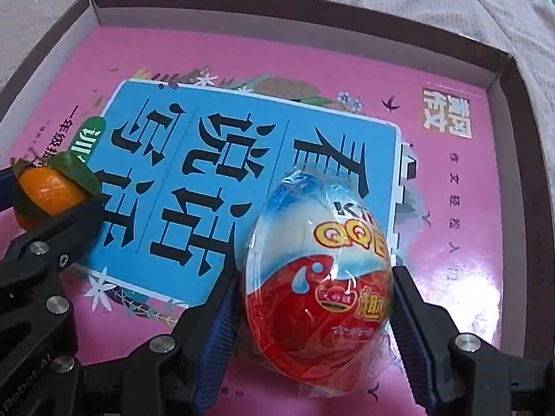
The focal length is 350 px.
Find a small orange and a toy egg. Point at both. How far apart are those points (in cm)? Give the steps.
Small orange: at (51, 191), depth ≈ 11.3 cm
Toy egg: at (318, 274), depth ≈ 9.1 cm
Difference in the image plane ≈ 11.1 cm
Depth difference = 11.3 − 9.1 = 2.2 cm
Straight-line distance = √(difference in the image plane² + depth difference²) = √(11.1² + 2.2²) = 11.3 cm
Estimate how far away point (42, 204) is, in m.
0.11
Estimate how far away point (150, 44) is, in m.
0.20
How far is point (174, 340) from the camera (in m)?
0.07
